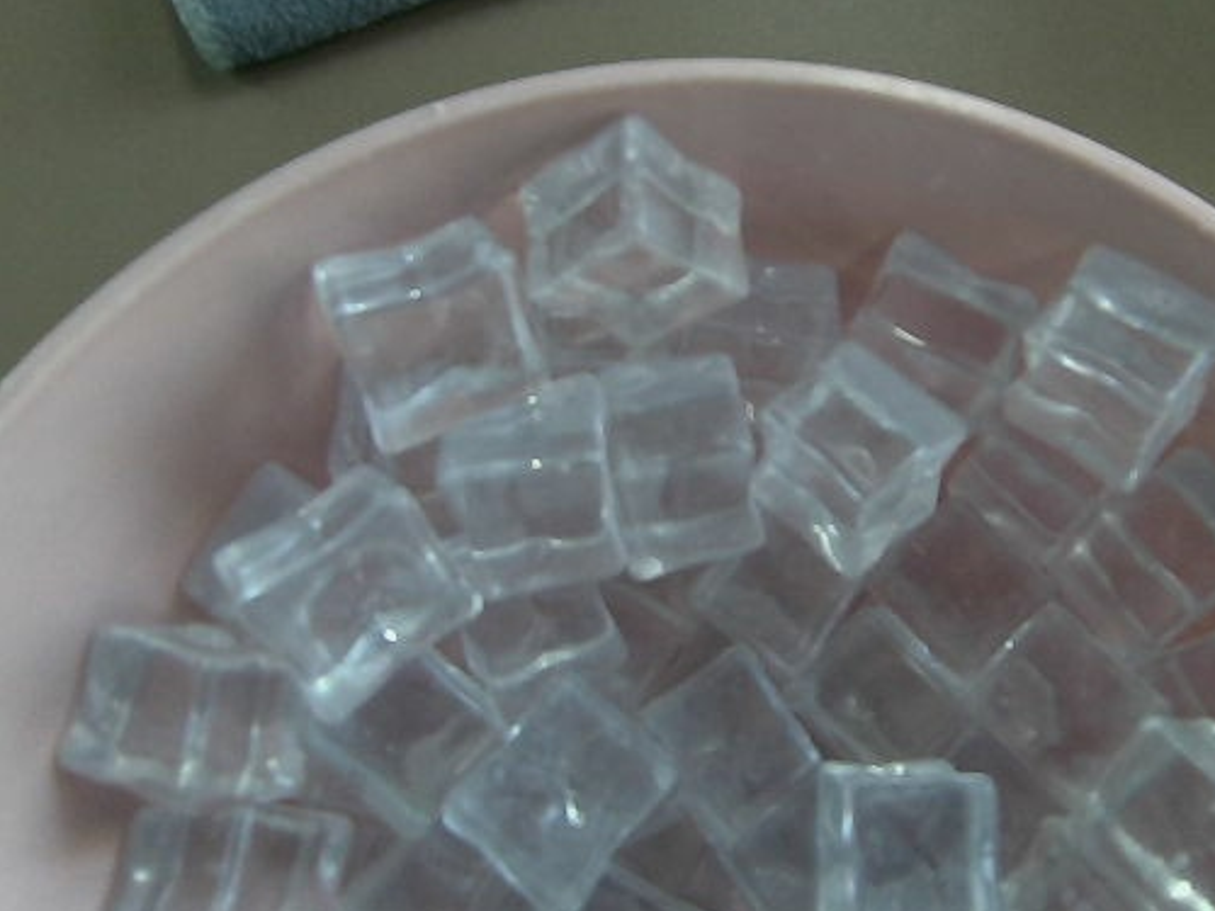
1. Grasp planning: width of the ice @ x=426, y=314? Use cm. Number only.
2.4
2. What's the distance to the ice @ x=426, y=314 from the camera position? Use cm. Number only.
15.1
